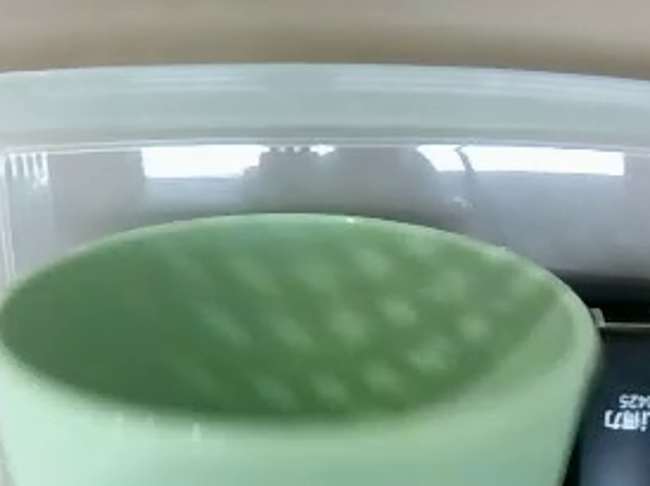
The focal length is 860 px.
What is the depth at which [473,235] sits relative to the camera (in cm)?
16.7

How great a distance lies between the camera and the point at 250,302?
0.433 ft

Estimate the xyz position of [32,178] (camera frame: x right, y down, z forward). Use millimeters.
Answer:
(-59, -14, 169)

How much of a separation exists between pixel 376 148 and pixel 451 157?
0.014m

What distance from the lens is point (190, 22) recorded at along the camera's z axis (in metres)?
0.162

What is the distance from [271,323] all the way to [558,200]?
0.066 meters

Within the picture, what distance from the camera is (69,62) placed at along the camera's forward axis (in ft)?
0.538

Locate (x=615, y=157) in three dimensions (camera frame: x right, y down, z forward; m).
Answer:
(0.056, -0.018, 0.161)

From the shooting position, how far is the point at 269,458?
3.41 inches

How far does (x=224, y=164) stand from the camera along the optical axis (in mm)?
167

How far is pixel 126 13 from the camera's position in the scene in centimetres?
16.2

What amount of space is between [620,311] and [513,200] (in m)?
0.032

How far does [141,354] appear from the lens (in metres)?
0.124

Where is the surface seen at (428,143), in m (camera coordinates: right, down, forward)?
(0.019, -0.019, 0.162)

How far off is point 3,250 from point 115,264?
61 mm

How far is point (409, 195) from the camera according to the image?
166 millimetres

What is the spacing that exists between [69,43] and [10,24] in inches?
0.52

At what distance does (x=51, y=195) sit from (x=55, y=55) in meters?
0.029

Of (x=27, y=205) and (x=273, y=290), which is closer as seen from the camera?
(x=273, y=290)
